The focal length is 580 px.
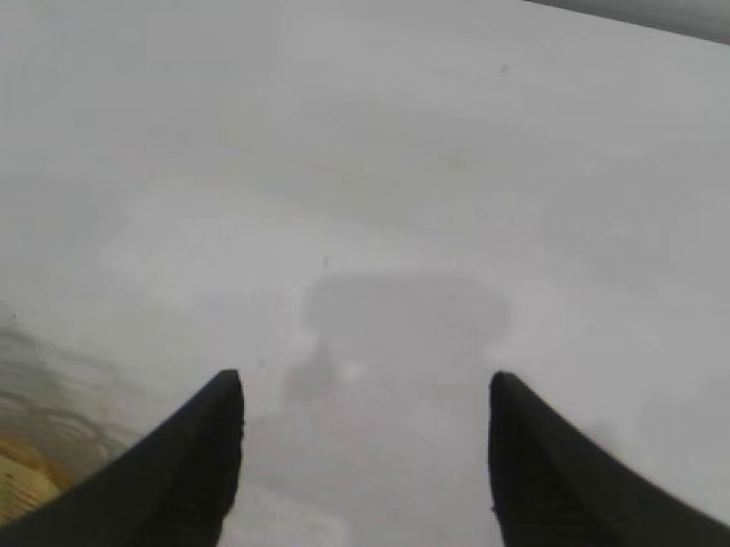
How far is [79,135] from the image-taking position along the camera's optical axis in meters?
0.302

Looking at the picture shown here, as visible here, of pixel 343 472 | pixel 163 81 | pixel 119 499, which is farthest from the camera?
pixel 163 81

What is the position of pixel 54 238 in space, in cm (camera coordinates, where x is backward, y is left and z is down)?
(-29.0, 15.4, -1.1)

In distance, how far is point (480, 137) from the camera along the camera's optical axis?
11.46 inches

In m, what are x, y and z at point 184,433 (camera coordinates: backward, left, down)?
(-0.093, 0.029, 0.027)

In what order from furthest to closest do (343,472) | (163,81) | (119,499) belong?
1. (163,81)
2. (343,472)
3. (119,499)

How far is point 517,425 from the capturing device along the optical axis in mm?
102

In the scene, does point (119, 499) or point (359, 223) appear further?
point (359, 223)

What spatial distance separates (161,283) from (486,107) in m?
0.182

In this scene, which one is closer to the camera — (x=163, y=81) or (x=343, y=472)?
(x=343, y=472)

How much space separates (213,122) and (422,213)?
4.59 inches

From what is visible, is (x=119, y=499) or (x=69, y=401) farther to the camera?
(x=69, y=401)

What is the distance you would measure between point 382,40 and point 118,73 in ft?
0.457

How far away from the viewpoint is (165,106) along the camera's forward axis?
0.303 metres

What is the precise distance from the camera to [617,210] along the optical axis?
0.279 metres

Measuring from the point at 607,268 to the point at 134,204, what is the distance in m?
0.230

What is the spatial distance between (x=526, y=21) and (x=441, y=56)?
0.049 m

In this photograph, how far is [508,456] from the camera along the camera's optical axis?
0.107 meters

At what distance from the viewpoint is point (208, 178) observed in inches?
11.54

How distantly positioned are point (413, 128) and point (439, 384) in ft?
0.415

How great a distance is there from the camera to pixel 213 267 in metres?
0.283

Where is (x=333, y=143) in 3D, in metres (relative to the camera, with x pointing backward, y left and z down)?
(-0.294, 0.018, -0.060)

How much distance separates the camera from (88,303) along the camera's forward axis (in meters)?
0.282
